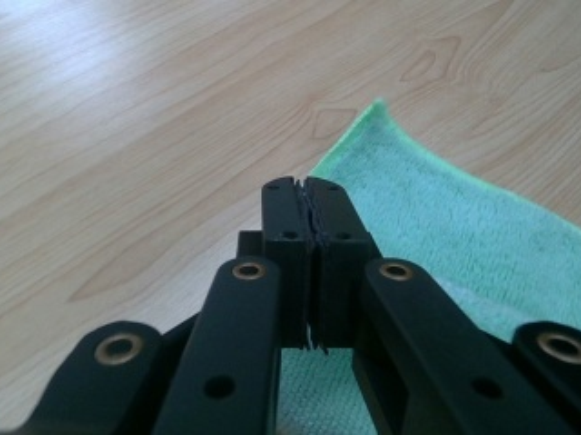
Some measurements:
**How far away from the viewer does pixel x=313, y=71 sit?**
21.9 cm

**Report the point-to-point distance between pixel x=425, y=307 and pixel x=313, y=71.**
17.9 cm

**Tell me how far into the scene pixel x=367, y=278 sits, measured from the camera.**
7.7 cm

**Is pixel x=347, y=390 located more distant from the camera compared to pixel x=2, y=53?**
Nope

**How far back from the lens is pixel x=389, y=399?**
7.3 cm

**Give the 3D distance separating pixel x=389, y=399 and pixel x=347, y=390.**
5.9 cm

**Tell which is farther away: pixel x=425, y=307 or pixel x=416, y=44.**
Pixel x=416, y=44

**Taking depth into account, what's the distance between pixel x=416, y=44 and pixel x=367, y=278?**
21.1 cm

